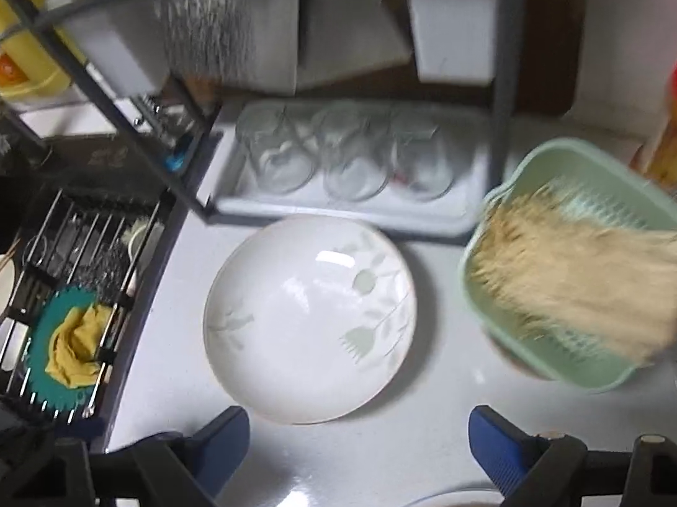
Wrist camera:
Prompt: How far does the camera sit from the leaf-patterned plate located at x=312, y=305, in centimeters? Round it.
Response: 41 centimeters

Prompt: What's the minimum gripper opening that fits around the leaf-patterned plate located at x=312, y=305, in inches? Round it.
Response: 7 inches

